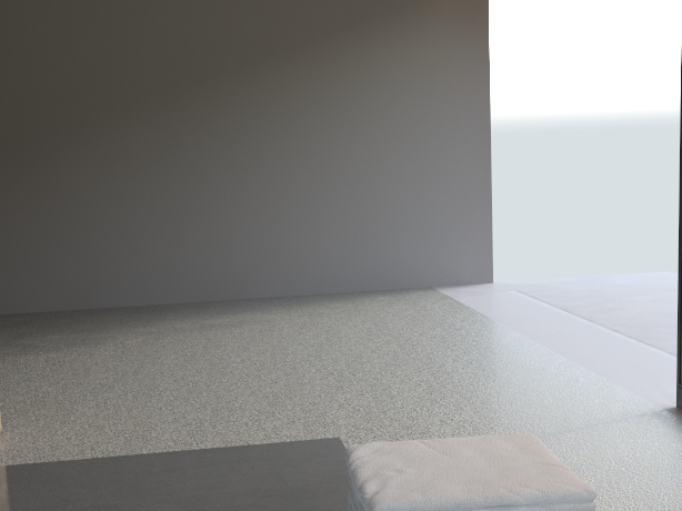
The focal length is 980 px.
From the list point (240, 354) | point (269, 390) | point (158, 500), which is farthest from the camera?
point (240, 354)

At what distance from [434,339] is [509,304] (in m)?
1.21

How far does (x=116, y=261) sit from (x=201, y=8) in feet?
6.27

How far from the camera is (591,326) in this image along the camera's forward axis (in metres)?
5.75

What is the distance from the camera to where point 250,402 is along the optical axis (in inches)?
170

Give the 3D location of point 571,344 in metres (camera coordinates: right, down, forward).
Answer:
(1.23, 0.48, 5.26)

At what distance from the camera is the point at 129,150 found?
707 centimetres

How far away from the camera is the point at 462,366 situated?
4.86 meters

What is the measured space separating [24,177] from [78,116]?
575 mm

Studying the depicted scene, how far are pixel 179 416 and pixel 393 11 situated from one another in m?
4.13

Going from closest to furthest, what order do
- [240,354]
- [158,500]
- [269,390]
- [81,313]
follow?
[158,500]
[269,390]
[240,354]
[81,313]

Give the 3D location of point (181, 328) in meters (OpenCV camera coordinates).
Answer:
(-1.01, 0.46, 6.21)

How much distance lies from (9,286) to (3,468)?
374 centimetres

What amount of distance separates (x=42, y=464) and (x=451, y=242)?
4522mm

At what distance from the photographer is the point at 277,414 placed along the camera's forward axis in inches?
161

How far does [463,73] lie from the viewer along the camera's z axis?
7.42 m

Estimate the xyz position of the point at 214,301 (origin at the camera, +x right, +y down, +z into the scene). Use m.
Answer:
(-0.93, 0.34, 7.25)

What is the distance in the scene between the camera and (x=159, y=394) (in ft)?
14.8

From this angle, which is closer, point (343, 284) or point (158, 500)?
point (158, 500)

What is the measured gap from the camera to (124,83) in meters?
7.02

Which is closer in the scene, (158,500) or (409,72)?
(158,500)

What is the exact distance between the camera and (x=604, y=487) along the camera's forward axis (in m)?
3.11
